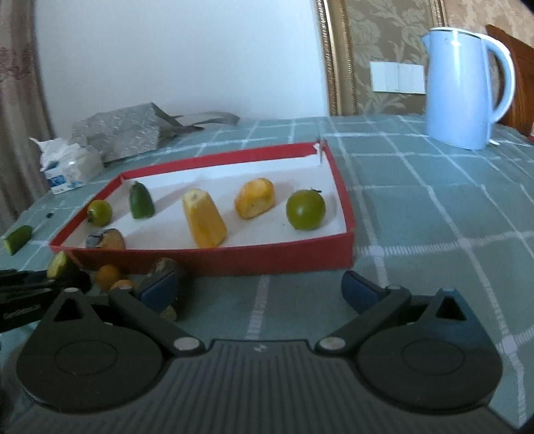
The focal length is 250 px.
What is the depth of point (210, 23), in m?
0.615
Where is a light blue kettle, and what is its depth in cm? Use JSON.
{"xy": [462, 115], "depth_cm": 31.6}
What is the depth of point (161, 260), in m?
0.172
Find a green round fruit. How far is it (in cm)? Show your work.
Location: (304, 207)
Edges: (305, 190), (305, 230)
Apparent size = 230 - 190 = 40 px
Physical size ≈ 3.4 cm
Distance from the camera = focal length × physical size / apparent size = 250 × 3.4 / 40 = 21.2 cm
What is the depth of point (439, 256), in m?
0.165
